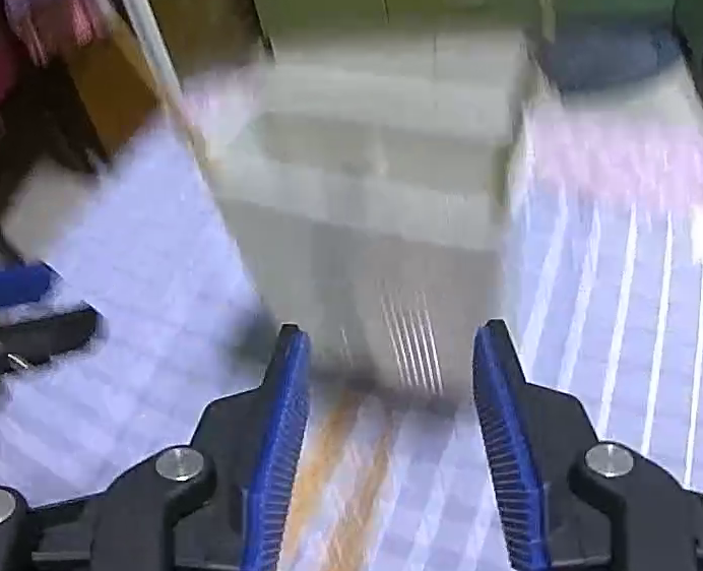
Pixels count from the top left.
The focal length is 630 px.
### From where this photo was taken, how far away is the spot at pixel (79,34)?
124.5 cm

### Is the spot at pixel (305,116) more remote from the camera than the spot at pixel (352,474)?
no

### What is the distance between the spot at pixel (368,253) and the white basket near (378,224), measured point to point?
2.2 cm

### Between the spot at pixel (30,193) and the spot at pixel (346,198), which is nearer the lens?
the spot at pixel (346,198)

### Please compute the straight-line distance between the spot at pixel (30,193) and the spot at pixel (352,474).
177.8 cm

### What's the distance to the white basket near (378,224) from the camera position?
23.3 cm

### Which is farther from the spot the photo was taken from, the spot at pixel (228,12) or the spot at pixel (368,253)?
the spot at pixel (228,12)

